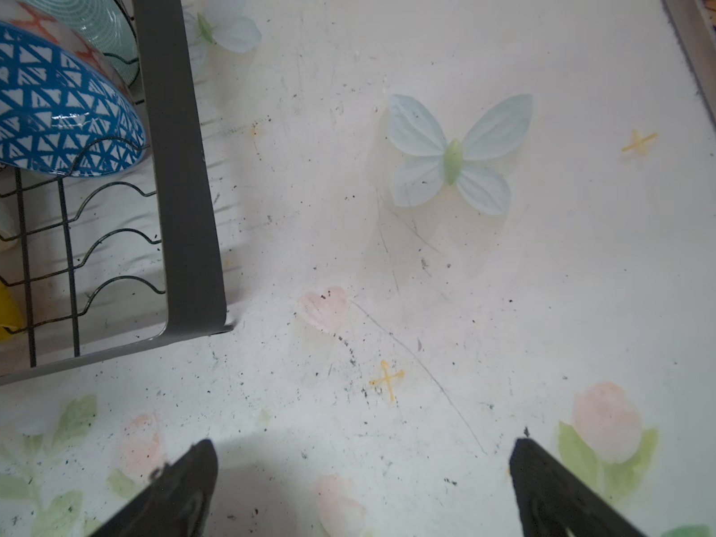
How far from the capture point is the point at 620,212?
0.200 m

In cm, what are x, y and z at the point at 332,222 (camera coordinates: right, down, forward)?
(-1.9, -3.2, 23.1)

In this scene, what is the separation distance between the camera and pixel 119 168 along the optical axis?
25.3cm

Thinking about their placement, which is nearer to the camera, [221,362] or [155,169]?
[155,169]

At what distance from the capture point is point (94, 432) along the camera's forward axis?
239mm

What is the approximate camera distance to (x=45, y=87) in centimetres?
23.2

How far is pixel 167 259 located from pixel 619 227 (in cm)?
28.2

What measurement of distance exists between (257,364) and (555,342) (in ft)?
0.692

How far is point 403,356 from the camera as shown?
8.25 inches

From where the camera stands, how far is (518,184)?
0.700 ft

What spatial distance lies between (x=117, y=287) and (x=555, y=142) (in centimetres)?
35.4

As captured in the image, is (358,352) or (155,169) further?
(358,352)

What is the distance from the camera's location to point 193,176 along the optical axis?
21.0cm

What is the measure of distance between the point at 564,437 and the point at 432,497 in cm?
9.3

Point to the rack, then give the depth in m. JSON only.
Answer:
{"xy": [181, 186], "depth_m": 0.195}

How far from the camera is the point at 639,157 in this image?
20.3 centimetres

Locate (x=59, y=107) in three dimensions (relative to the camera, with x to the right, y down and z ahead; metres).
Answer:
(-0.228, -0.115, 0.242)
